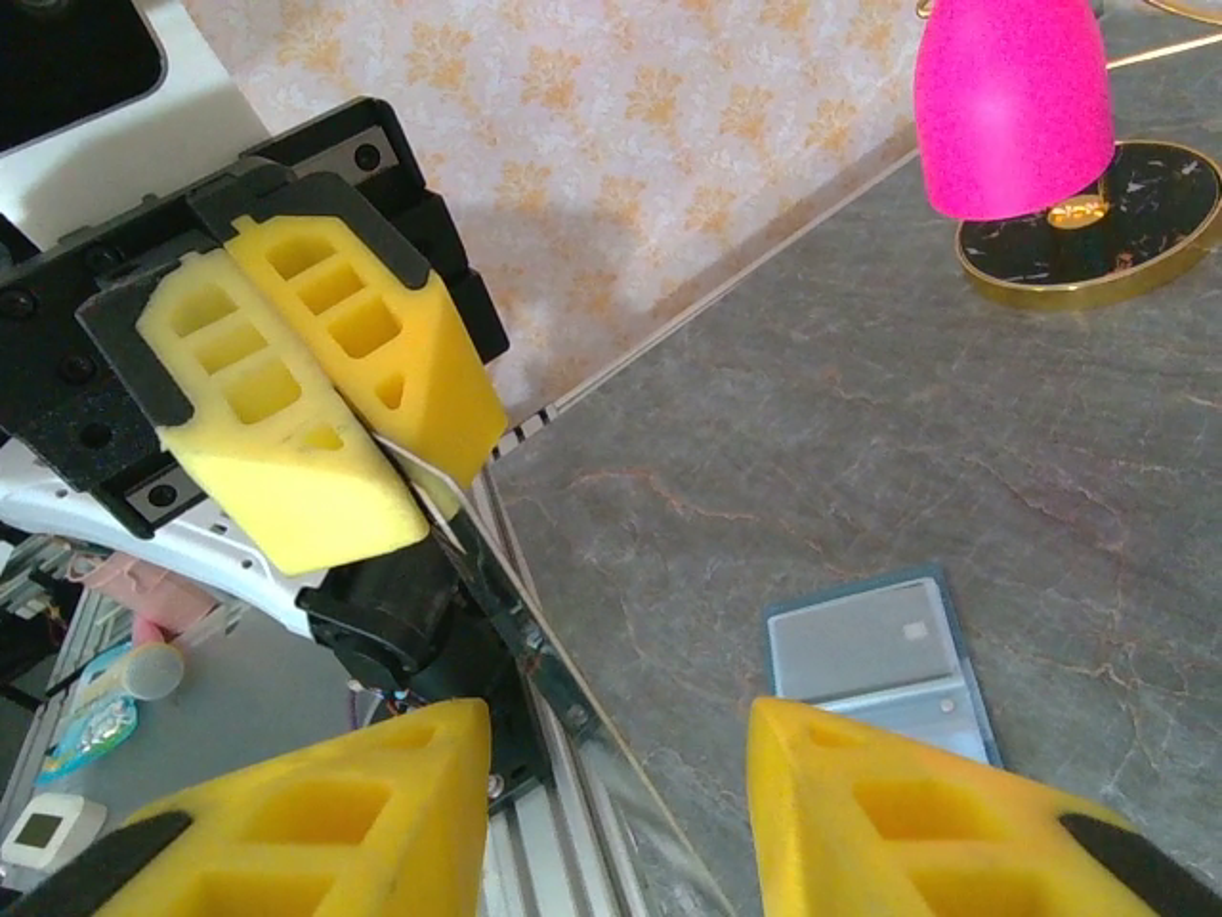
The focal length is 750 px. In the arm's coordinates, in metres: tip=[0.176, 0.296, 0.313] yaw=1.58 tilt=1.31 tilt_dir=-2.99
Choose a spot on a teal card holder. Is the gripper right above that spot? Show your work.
Teal card holder: pixel (879, 640)
Where the gripper would land: below the picture
Offset right in the picture ≈ 0.001 m
Offset up in the picture ≈ 0.181 m
Picture right, in the arm's axes = (cos(yaw), sin(yaw)) = (cos(1.58), sin(1.58)) = (-0.009, 1.000)
Picture up, in the arm's axes = (-sin(yaw), cos(yaw)) = (-1.000, -0.009)
Move = offset right * picture right + offset up * picture up = 0.001 * (-0.009, 1.000) + 0.181 * (-1.000, -0.009) = (-0.181, -0.001) m
Goal = tip + move = (0.176, 0.296) + (-0.181, -0.001) = (-0.005, 0.295) m
Length of the move = sqrt((-0.181)^2 + (-0.001)^2) = 0.181 m
Lined up (within 0.02 m)? 0.181 >= 0.02, so no
